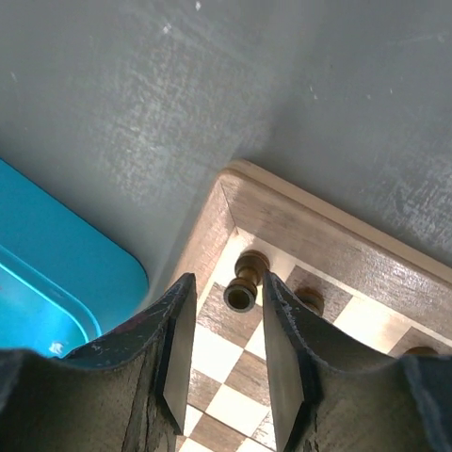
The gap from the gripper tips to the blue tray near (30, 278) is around 10 centimetres.
